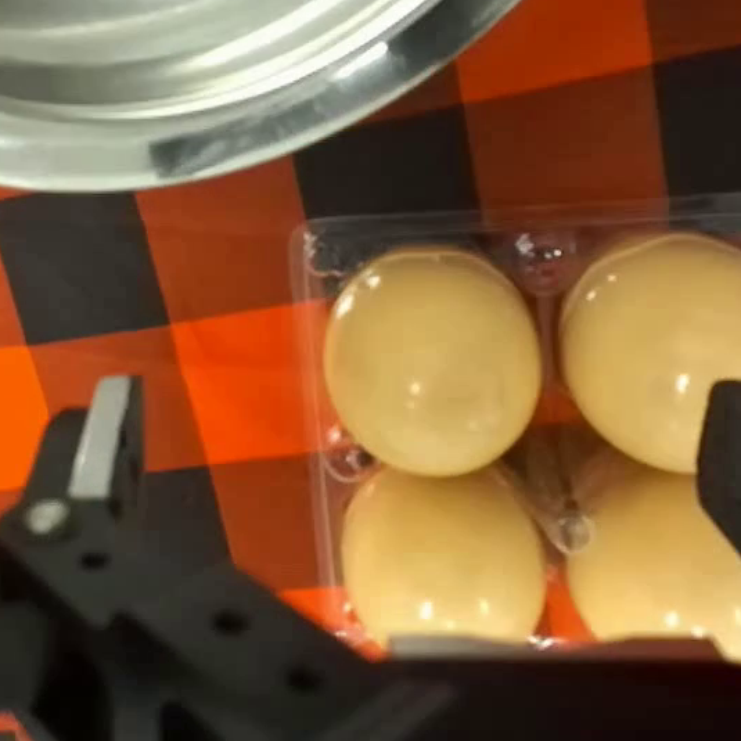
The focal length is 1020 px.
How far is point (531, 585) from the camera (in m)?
0.210
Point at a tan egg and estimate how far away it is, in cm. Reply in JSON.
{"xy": [431, 341], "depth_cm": 19.4}
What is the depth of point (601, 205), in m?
0.232
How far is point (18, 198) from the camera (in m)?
0.260
